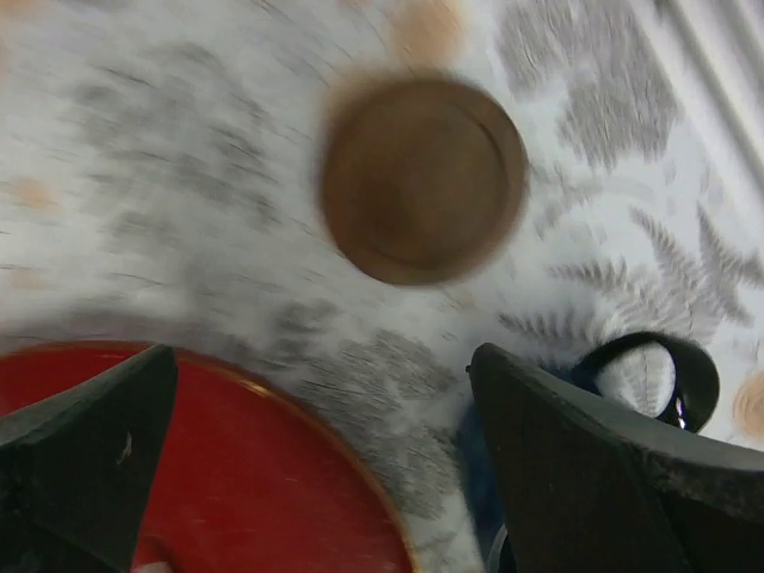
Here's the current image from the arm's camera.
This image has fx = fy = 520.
Prompt: How far back from the lens is the brown saucer near <424, 167>? I need it in meters. Tell me briefly.
Response: Around 0.223 m.

Prompt: Width of the brown saucer near <424, 167> please. I need it in meters. Tell me briefly.
Response: I'd say 0.088 m.

